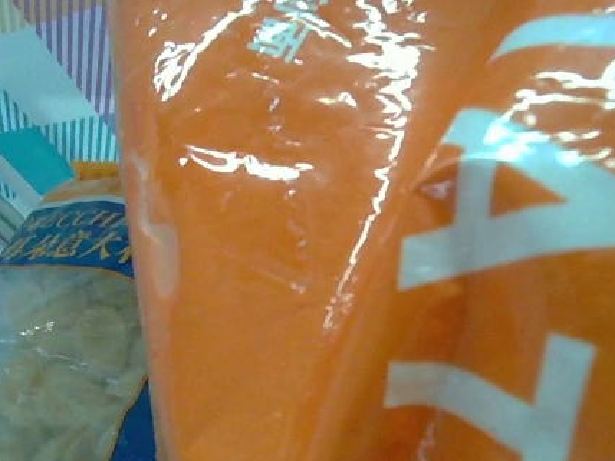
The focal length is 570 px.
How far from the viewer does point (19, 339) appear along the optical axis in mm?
208

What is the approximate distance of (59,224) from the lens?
26.0 centimetres

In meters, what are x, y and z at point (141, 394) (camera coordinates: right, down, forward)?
(-0.058, 0.057, 0.198)

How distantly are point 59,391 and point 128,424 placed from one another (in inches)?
1.13

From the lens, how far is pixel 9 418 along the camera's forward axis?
0.195 metres

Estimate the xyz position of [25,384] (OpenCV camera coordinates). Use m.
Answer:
(-0.099, 0.054, 0.200)

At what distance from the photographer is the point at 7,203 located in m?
0.701

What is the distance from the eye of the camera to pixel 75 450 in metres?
0.189

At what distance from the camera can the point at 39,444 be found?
191 mm

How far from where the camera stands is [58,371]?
0.202 metres

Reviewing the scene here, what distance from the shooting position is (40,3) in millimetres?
451

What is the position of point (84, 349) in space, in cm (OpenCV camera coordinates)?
(-8.1, 4.3, 20.6)

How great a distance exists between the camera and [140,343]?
0.681 feet
